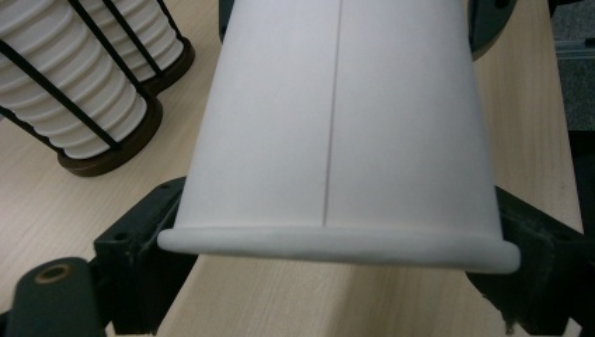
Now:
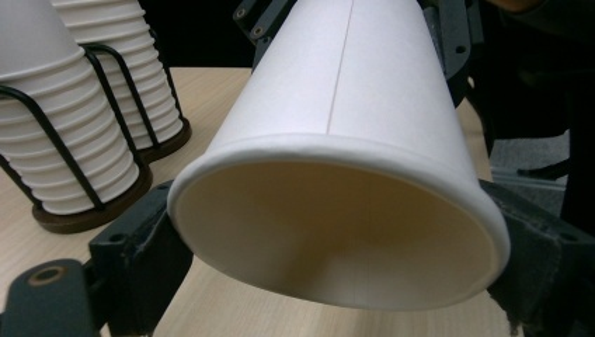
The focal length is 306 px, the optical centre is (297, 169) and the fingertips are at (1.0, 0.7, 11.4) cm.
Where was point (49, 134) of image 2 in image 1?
[35, 77]
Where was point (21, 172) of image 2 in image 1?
[30, 122]
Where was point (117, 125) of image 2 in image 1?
[108, 57]
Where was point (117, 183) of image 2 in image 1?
[126, 119]
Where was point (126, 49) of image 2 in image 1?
out of view
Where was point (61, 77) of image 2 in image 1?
[21, 7]
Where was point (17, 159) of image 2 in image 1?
[18, 109]
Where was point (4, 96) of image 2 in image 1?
out of view
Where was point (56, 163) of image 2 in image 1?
[56, 108]
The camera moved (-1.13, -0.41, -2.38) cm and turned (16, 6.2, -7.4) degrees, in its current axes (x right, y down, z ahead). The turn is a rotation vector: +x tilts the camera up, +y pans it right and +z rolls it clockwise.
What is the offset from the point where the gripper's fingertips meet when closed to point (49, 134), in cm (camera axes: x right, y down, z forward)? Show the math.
Match in image 1: (35, 77)
Lens distortion: small
Without the rotation = (35, 77) rotated by (-16, -6.2, 7.4) degrees = (0, 124)
Parallax in x = 0 − 49 = -49 px
Pixels from centre = 0 − 297 = -297 px
Depth = (focal length × move right − pixels from centre × move ahead) ÷ parallax = (306 × (-1.13) − (-297) × (-2.38)) ÷ (-49) = (-345.78 − 706.86) ÷ (-49) = -1052.64 ÷ (-49) = 21.5 cm
Right of the camera ≈ -17.7 cm
Down from the camera ≈ -2.5 cm
Offset = (right, down, depth) − fingertips = (-17.7, -2.5, 21.5) − (1.0, 0.7, 11.4) = (-18.7, -3.2, 10.1) cm
Between the fingers? no
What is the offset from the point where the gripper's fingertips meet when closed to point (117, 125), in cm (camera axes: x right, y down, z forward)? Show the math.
Match in image 1: (108, 57)
Lens distortion: small
Without the rotation = (108, 57) rotated by (-16, -6.2, 7.4) degrees = (86, 117)
Parallax in x = 86 − 117 = -31 px
Pixels from centre = 86 − 297 = -211 px
Depth = (focal length × move right − pixels from centre × move ahead) ÷ parallax = (306 × (-1.13) − (-211) × (-2.38)) ÷ (-31) = (-345.78 − 502.18) ÷ (-31) = -847.96 ÷ (-31) = 27.4 cm
Right of the camera ≈ -16.3 cm
Down from the camera ≈ -3.9 cm
Offset = (right, down, depth) − fingertips = (-16.3, -3.9, 27.4) − (1.0, 0.7, 11.4) = (-17.3, -4.6, 16.0) cm
Between the fingers? no
